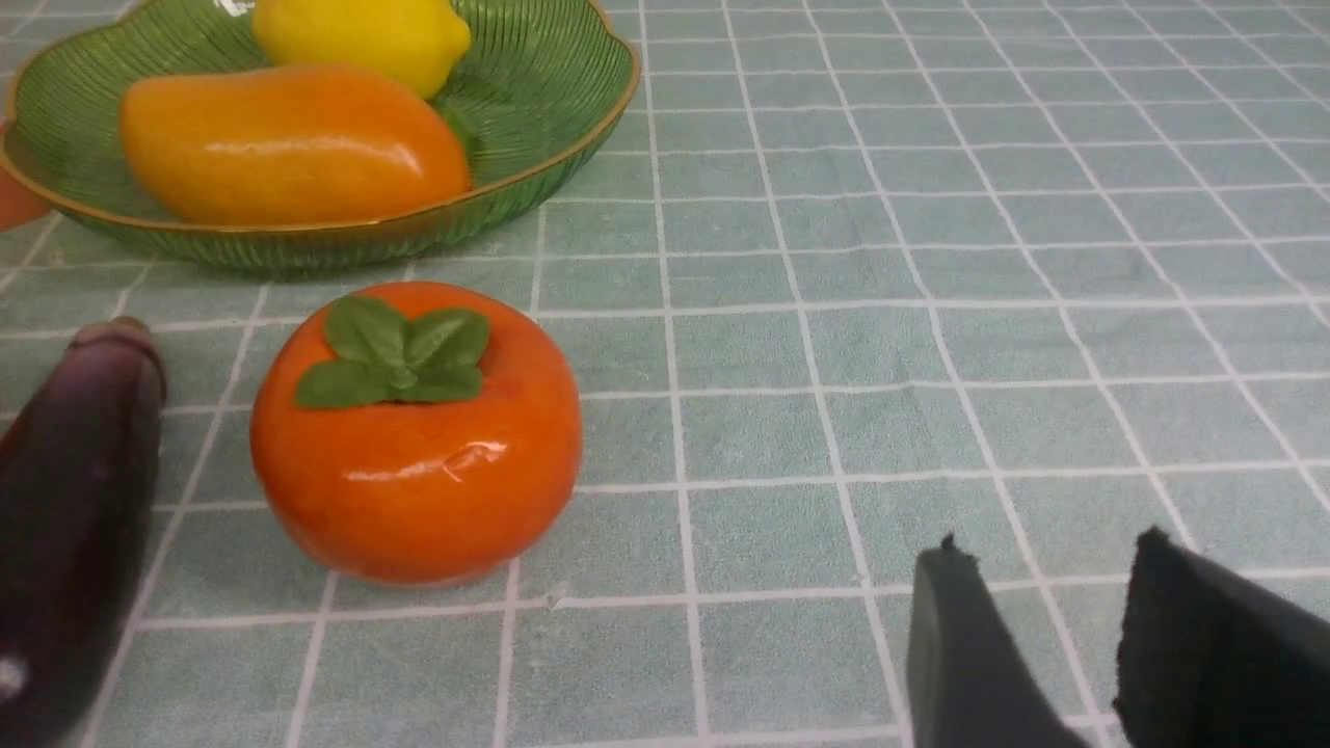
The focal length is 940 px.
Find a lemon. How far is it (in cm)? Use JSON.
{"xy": [363, 37], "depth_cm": 40.8}
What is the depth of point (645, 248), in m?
0.37
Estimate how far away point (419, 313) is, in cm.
25.2
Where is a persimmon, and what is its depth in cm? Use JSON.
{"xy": [415, 435], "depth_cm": 21.9}
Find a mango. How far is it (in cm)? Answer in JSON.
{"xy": [290, 144], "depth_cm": 32.4}
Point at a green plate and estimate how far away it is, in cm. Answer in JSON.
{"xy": [520, 191], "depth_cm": 34.1}
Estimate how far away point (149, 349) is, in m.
0.30
